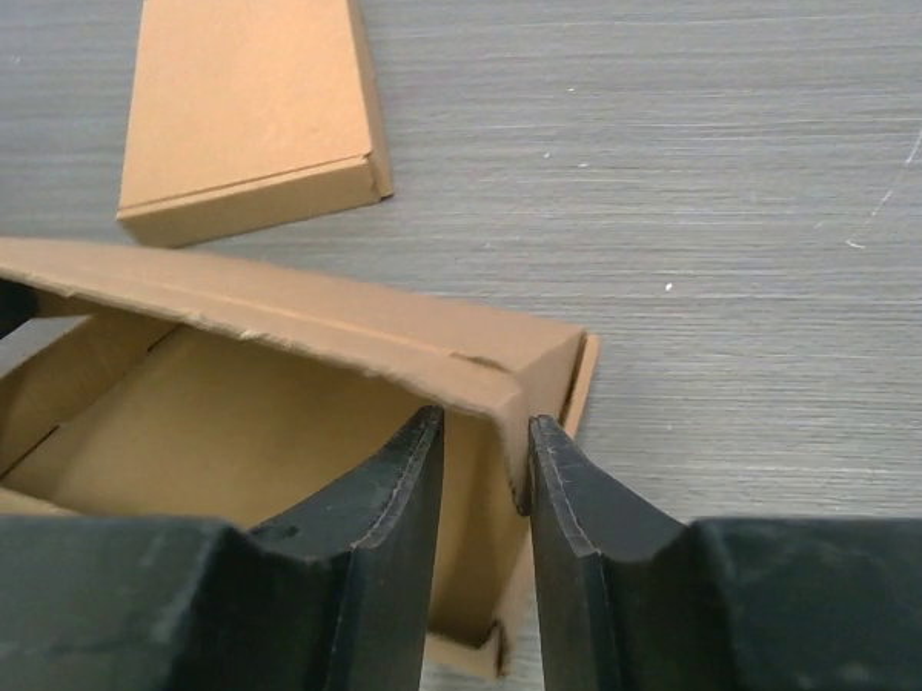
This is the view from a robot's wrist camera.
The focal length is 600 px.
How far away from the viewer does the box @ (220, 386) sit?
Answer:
About 27.4 cm
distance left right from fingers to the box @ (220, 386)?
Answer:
Left 12.3 cm
